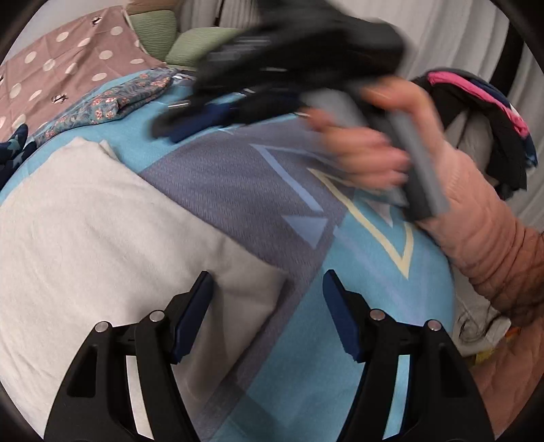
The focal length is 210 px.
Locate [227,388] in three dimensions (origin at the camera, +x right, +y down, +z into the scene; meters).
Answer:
(-0.022, 0.086, 0.080)

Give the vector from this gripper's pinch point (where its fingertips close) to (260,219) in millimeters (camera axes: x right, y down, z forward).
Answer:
(-6, -35, 20)

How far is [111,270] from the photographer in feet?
0.324

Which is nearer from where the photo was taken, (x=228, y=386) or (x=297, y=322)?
(x=228, y=386)

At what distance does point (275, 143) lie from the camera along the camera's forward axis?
222 millimetres

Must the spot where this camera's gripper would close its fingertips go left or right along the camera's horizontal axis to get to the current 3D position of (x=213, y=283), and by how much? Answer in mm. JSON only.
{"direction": "left", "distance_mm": 32}

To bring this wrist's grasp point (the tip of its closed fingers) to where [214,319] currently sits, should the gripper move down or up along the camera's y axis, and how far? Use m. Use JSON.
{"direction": "down", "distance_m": 0.019}

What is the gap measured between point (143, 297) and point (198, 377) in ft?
0.176

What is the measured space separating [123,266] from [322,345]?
128 mm

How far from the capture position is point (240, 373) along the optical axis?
87 millimetres

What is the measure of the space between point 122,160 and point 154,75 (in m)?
0.295

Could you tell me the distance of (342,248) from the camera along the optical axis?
14.8 cm

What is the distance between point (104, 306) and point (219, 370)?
0.075 m

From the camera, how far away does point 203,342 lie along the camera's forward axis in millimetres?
92

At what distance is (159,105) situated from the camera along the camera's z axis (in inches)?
9.89

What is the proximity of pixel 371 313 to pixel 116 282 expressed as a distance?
13.6 centimetres

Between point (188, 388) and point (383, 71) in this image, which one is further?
point (383, 71)

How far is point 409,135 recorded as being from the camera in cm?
10.7

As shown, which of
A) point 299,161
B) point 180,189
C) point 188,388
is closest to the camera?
point 188,388

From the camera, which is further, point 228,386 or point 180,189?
point 180,189

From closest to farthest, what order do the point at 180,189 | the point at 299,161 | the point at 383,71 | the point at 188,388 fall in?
the point at 188,388 → the point at 383,71 → the point at 180,189 → the point at 299,161

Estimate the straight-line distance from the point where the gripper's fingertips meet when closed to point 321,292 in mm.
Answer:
35

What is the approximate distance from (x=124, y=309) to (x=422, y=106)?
0.743 ft

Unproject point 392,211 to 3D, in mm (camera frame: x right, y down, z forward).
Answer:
(130, -9, 194)

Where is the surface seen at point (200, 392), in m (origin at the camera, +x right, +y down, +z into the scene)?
(-0.035, 0.087, 0.075)

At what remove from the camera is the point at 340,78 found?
0.102 metres

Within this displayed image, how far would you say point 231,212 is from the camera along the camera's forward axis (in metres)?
0.149
